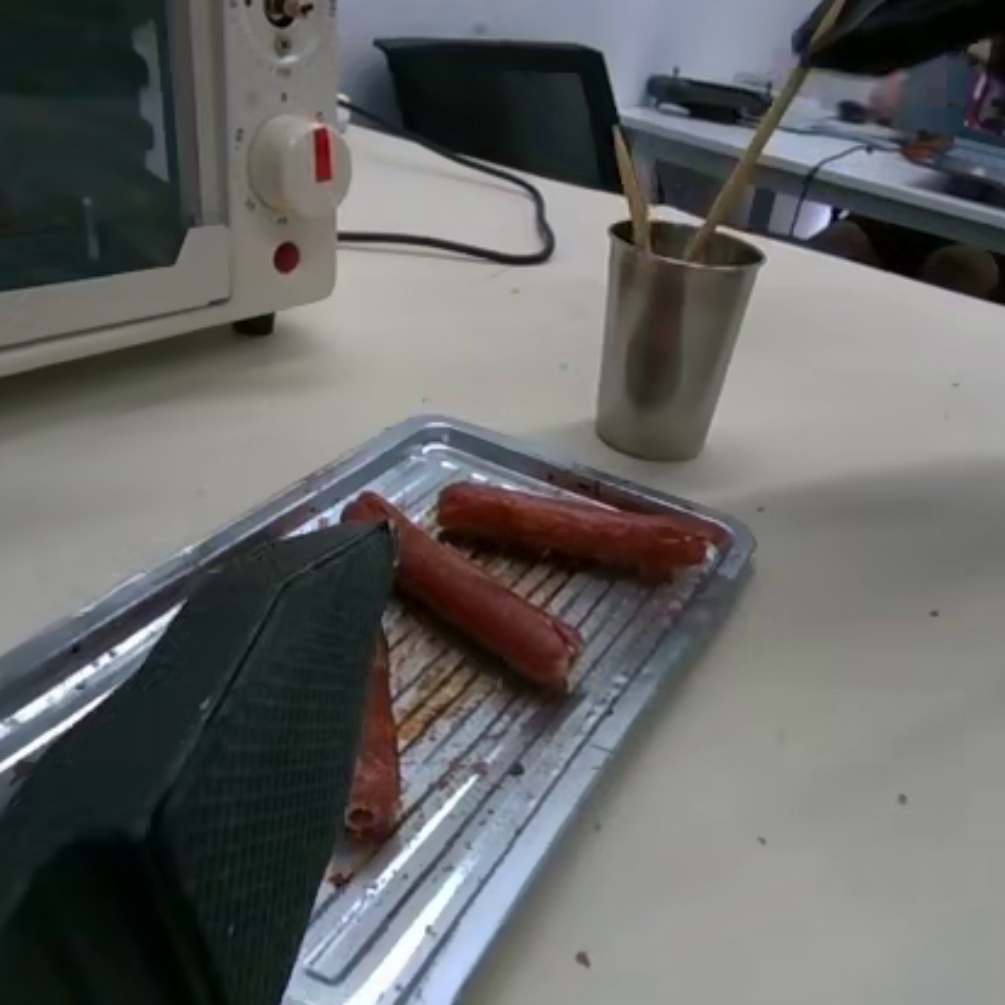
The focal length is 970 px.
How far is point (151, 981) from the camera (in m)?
0.060
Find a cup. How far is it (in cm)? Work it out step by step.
Pixel: (676, 336)
Opposite edges: (669, 459), (688, 222)
Apparent size = √((688 − 669)² + (459 − 222)²) = 238 px
Real size ≈ 10.1 cm
Distance from the camera = focal length × real size ÷ apparent size = 970 × 10.1 ÷ 238 = 41.2 cm
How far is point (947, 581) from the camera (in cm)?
35.1
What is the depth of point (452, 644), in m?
0.269
